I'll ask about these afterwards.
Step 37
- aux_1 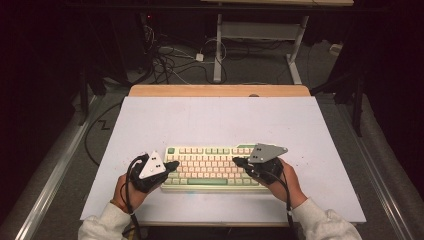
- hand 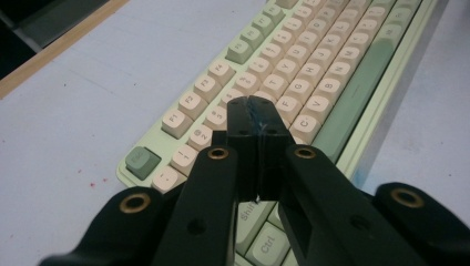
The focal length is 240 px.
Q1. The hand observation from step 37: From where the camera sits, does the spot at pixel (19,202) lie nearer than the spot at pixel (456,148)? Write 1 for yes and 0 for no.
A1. 0

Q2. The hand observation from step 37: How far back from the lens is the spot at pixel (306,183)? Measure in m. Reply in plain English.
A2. The photo places the spot at pixel (306,183) at a depth of 0.062 metres.

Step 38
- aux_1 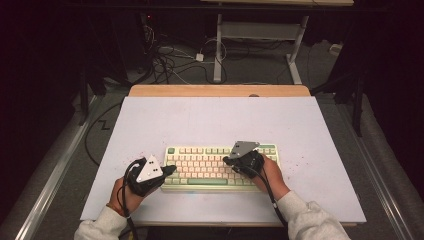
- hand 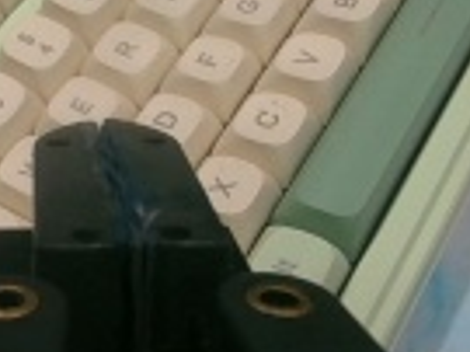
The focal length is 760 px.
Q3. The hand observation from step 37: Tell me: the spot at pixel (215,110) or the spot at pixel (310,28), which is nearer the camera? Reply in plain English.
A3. Comparing how far the spot at pixel (215,110) and the spot at pixel (310,28) are from the camera, the nearer is the spot at pixel (215,110).

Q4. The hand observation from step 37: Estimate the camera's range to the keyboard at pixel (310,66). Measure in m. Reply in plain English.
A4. Looking through the camera, the keyboard at pixel (310,66) is about 0.188 metres away.

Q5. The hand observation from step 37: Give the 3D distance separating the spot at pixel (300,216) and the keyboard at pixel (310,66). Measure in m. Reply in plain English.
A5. The real-world distance between the spot at pixel (300,216) and the keyboard at pixel (310,66) is approximately 0.142 metres.

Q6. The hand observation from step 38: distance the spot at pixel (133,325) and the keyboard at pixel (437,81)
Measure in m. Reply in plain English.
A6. In the real scene, the spot at pixel (133,325) and the keyboard at pixel (437,81) are separated by 0.108 metres, point to point.

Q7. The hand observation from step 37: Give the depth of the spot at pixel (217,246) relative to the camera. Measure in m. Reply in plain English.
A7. Seen from the camera, the spot at pixel (217,246) lies at a depth of 0.045 metres.

